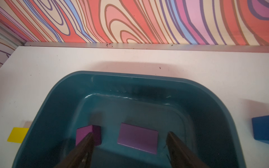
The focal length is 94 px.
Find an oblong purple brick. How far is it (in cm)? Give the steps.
Location: (137, 138)
Endpoints: (118, 133), (157, 142)
Size in pixels = sqrt((157 - 118)^2 + (142 - 133)^2) = 40 px
Actual size: about 6.1 cm
Depth = focal length * actual size / size in pixels = 94 * 6.1 / 40 = 14.3 cm
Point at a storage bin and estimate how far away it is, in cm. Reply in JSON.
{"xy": [145, 81], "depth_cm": 13.9}
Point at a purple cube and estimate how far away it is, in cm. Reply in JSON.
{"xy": [82, 133], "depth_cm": 15.2}
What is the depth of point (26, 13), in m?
0.283
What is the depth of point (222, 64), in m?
0.188
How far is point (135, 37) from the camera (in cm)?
26.7
